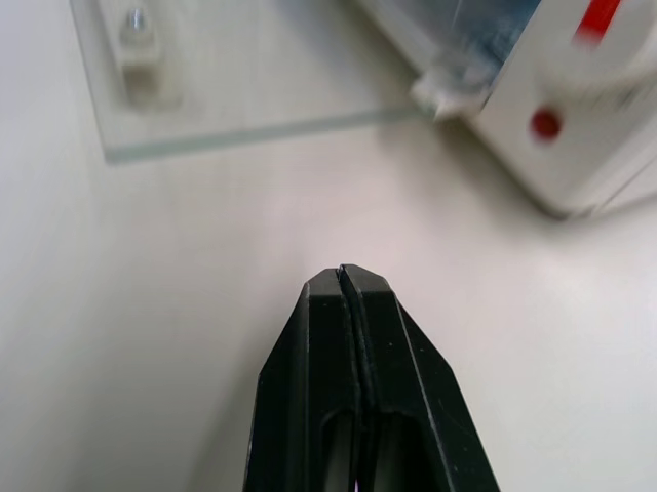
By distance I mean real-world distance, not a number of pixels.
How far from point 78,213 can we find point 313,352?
0.130 m

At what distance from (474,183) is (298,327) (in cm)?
15.4

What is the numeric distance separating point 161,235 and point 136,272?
0.018 metres

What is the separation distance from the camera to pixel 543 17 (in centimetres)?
13.6

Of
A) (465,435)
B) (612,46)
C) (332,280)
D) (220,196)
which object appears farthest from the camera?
(220,196)

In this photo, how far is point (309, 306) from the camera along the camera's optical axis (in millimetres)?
72

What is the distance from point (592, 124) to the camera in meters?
0.141

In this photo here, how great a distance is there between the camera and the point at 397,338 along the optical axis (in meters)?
0.067

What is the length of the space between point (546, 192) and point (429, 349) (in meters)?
0.131

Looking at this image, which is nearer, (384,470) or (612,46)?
(384,470)

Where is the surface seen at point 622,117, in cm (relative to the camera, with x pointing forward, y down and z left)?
(13.2, -4.2, -9.8)

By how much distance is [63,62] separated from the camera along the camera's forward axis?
0.192 meters

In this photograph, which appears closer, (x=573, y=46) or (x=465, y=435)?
(x=465, y=435)

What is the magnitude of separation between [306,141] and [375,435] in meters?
0.156

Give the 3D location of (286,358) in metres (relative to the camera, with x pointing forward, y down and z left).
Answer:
(0.066, 0.019, 0.006)

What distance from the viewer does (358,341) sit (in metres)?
0.066

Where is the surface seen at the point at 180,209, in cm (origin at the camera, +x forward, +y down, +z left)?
(16.1, -1.4, 5.7)

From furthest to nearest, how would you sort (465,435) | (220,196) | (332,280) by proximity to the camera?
(220,196) > (332,280) > (465,435)

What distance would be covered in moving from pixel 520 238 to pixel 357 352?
0.146 metres

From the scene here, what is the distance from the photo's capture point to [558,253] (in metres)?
0.182

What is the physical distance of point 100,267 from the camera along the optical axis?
0.141 m

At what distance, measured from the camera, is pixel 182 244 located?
152mm

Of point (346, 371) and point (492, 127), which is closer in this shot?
point (346, 371)
